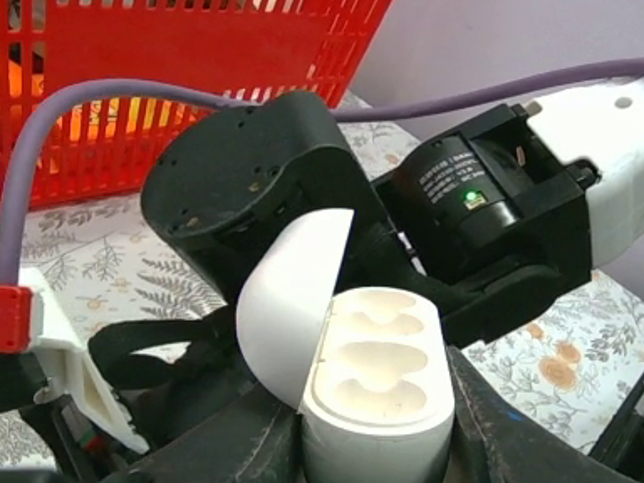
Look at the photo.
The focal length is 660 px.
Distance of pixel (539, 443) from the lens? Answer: About 8.6 centimetres
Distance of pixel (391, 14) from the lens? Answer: About 94.2 centimetres
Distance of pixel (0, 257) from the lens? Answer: About 19.9 centimetres
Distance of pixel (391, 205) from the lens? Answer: About 28.7 centimetres
